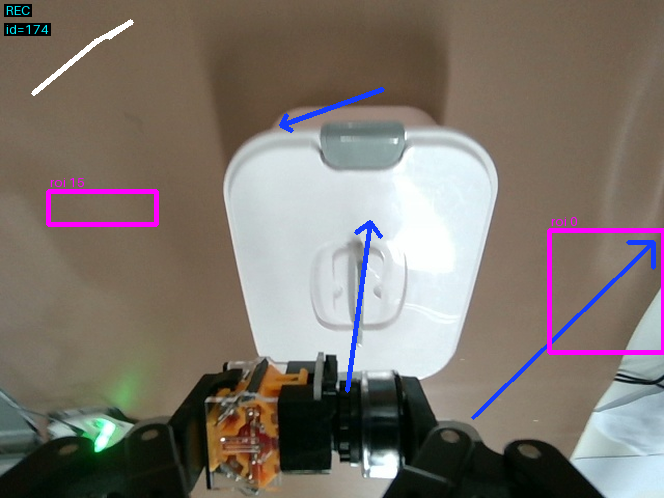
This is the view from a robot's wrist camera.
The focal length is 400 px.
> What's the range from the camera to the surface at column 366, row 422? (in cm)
12.7cm
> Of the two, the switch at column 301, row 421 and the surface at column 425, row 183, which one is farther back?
The surface at column 425, row 183
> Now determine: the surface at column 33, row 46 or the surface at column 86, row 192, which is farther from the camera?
The surface at column 86, row 192
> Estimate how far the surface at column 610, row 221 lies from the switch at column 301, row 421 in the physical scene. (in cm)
57.3cm
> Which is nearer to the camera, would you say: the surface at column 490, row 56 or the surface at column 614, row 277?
The surface at column 490, row 56
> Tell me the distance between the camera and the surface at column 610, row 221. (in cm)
54.0cm
